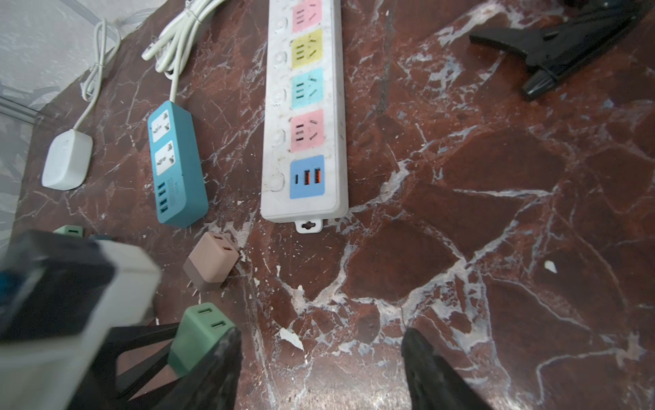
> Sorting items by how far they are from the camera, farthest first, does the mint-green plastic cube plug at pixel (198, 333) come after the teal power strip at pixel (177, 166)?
Yes
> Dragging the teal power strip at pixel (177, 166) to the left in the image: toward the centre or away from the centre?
Away from the centre
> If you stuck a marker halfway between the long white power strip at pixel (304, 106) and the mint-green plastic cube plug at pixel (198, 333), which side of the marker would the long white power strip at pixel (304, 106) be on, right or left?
Right
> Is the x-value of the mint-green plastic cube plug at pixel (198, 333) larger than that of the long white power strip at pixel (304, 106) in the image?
No
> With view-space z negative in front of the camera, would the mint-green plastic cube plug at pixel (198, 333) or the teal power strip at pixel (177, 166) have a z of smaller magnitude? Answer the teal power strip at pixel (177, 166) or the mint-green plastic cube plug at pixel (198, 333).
The mint-green plastic cube plug
